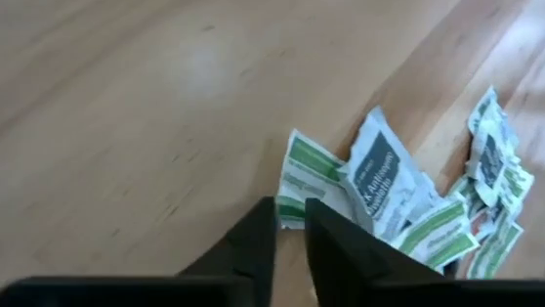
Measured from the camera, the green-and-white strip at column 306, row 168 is 11 centimeters away.
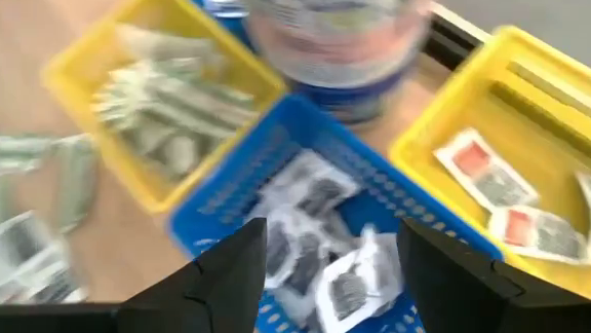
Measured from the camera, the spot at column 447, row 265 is 7 centimeters away.
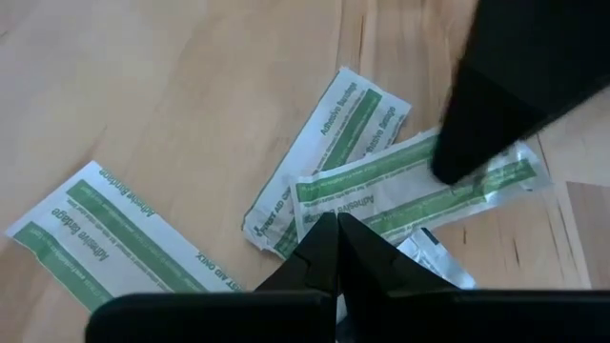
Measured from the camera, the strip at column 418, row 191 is 12 centimeters away.
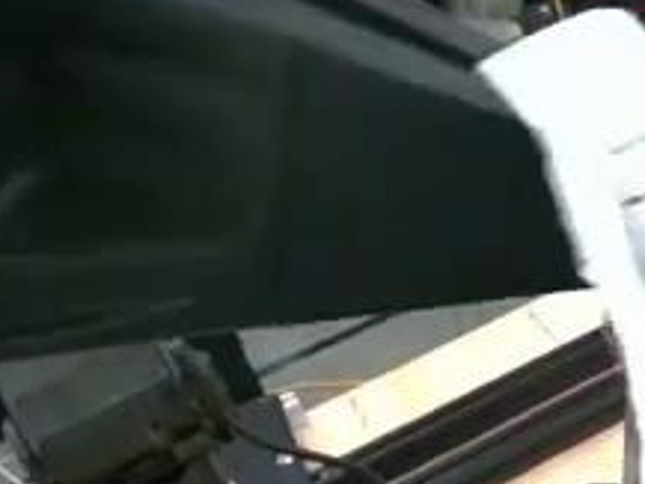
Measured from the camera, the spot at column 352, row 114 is 9 centimeters away.
